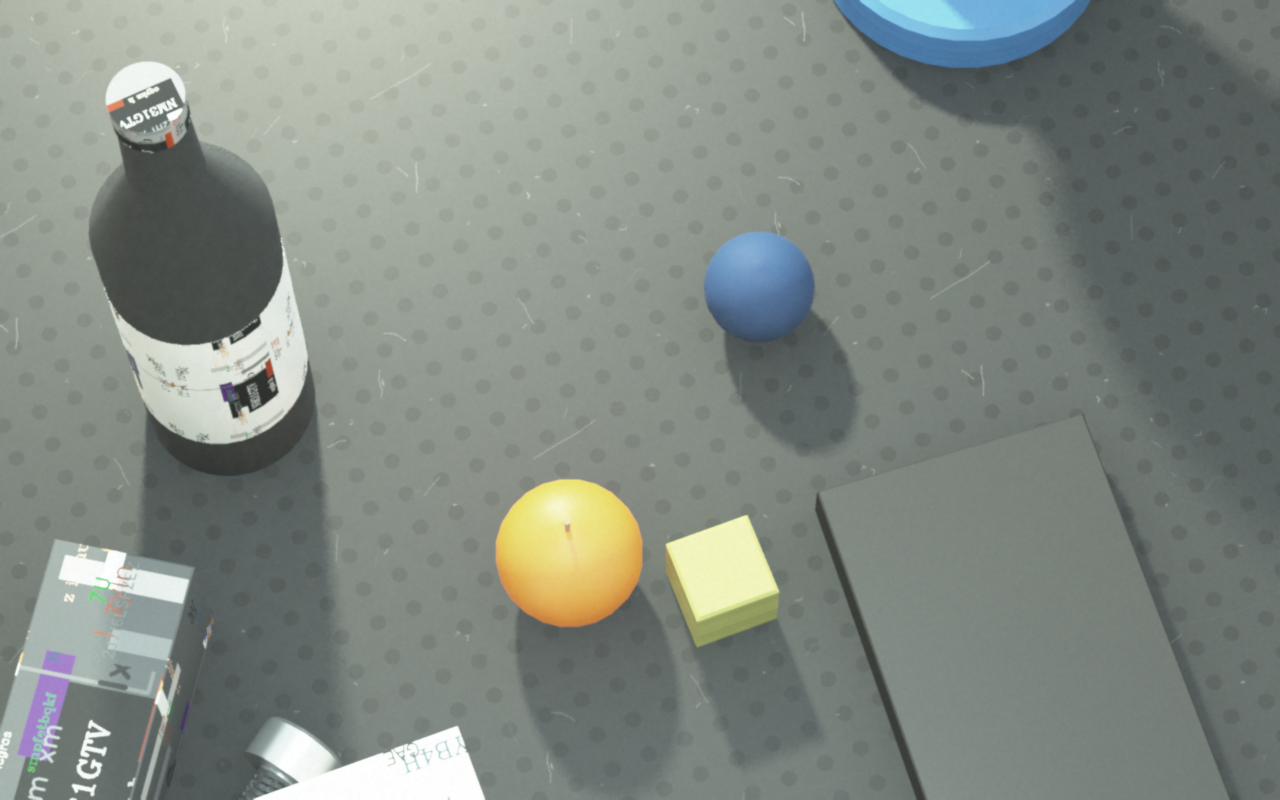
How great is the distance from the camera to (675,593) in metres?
1.659

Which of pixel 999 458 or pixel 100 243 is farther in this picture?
pixel 999 458

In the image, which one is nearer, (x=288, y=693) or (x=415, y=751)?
(x=415, y=751)

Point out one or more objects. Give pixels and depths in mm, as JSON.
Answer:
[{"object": "bottle", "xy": [199, 285], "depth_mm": 1505}]

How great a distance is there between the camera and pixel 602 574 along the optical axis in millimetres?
1612

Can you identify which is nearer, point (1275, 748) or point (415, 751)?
point (415, 751)

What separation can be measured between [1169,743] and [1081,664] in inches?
2.00

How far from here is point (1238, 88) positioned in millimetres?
1755

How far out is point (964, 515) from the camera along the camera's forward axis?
5.409ft

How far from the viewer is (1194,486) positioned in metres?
1.680

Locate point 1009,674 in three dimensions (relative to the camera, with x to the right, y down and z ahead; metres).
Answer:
(0.159, 0.118, 1.621)

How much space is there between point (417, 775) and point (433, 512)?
23.1 centimetres

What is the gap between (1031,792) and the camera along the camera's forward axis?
1601 millimetres

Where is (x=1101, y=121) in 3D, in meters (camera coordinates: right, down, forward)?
(0.215, -0.130, 1.749)

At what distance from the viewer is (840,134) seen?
1747 millimetres

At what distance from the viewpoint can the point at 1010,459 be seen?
165.9 centimetres

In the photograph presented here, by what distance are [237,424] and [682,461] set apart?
202mm

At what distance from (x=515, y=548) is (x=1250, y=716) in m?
0.329
